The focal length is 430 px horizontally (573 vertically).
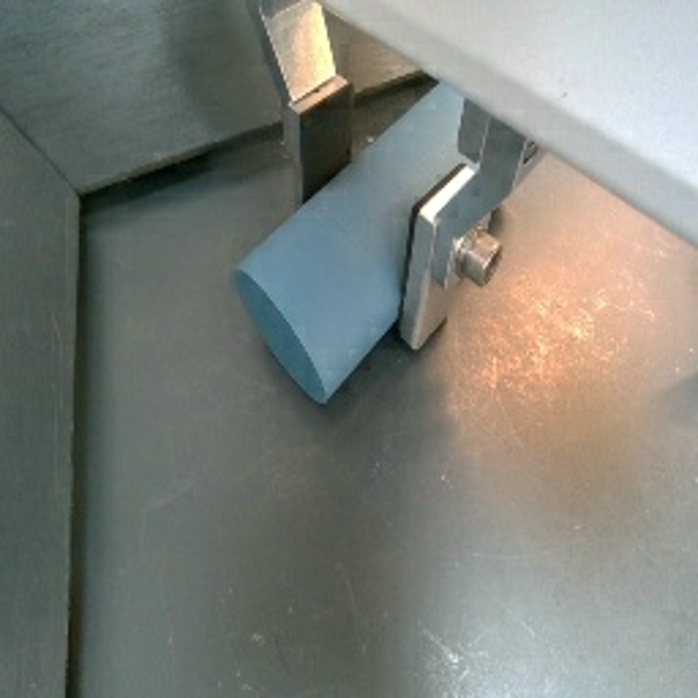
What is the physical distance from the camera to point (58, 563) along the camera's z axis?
108mm

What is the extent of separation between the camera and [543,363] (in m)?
0.136

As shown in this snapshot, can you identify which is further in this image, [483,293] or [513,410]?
[483,293]

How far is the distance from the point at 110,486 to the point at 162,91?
120 mm

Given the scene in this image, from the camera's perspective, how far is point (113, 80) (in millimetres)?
170

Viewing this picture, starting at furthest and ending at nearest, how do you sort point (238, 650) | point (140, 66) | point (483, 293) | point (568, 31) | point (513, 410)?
1. point (140, 66)
2. point (483, 293)
3. point (513, 410)
4. point (238, 650)
5. point (568, 31)

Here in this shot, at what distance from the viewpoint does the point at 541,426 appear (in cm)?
12.7

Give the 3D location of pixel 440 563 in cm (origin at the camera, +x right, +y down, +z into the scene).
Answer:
(2.6, 4.2, 11.2)

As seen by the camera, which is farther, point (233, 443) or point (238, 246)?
point (238, 246)

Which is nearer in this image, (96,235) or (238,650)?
(238,650)

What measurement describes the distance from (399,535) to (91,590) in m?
0.084

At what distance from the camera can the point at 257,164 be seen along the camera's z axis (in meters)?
0.189

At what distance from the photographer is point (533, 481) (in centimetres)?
12.0

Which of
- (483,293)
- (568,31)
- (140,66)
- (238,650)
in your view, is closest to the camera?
(568,31)

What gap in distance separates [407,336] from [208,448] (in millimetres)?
67

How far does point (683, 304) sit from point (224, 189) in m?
0.175

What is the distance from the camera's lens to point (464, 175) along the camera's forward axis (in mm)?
113

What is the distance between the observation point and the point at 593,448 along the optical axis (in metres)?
0.123

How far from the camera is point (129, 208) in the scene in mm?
181

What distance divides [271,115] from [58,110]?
0.275 ft

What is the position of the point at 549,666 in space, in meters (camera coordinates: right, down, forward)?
(0.049, 0.056, 0.100)

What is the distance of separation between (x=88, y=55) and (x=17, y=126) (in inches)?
1.37

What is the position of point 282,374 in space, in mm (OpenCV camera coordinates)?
(-19, 6, 140)
